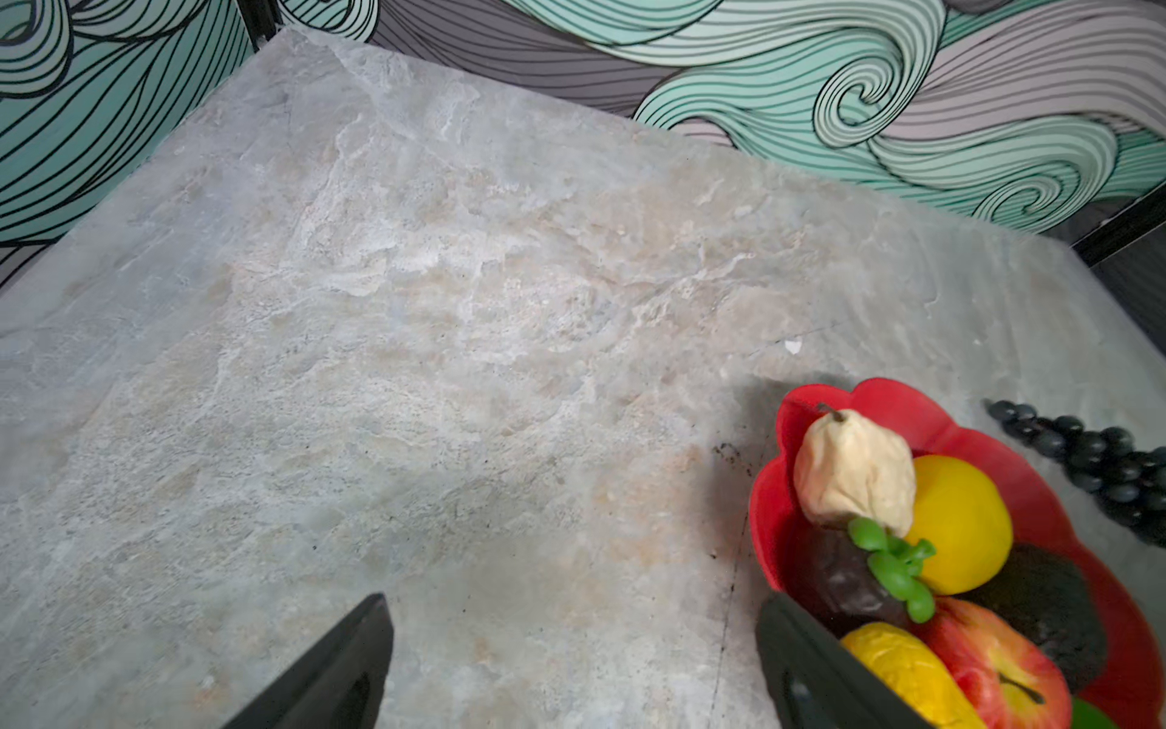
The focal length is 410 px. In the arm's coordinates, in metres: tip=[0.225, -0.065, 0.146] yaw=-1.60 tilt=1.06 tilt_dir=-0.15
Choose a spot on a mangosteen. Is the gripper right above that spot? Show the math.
Mangosteen: pixel (845, 580)
Going straight down, the gripper lands at: (511, 640)
Offset right in the image ≈ 0.167 m
Offset up in the image ≈ 0.023 m
Image right, in the arm's axes = (cos(yaw), sin(yaw)) = (cos(-1.60), sin(-1.60)) = (-0.029, -1.000)
Image up, in the arm's axes = (-sin(yaw), cos(yaw)) = (1.000, -0.029)
Move = offset right × image right + offset up × image up = 0.167 × (-0.029, -1.000) + 0.023 × (1.000, -0.029) = (0.018, -0.168) m
Target = tip + move = (0.225, -0.065) + (0.018, -0.168) = (0.243, -0.233) m
Distance to move = √(0.018² + (-0.168)²) = 0.169 m
Lined up (within 0.02 m)? 0.169 ≥ 0.02, so no
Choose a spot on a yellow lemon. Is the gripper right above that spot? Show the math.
Yellow lemon: pixel (958, 523)
Going straight down, the gripper lands at: (511, 640)
Offset right in the image ≈ 0.258 m
Offset up in the image ≈ 0.054 m
Image right, in the arm's axes = (cos(yaw), sin(yaw)) = (cos(-1.60), sin(-1.60)) = (-0.029, -1.000)
Image up, in the arm's axes = (-sin(yaw), cos(yaw)) = (1.000, -0.029)
Move = offset right × image right + offset up × image up = 0.258 × (-0.029, -1.000) + 0.054 × (1.000, -0.029) = (0.047, -0.260) m
Target = tip + move = (0.225, -0.065) + (0.047, -0.260) = (0.272, -0.325) m
Distance to move = √(0.047² + (-0.260)²) = 0.264 m
Lined up (within 0.02 m)? 0.264 ≥ 0.02, so no
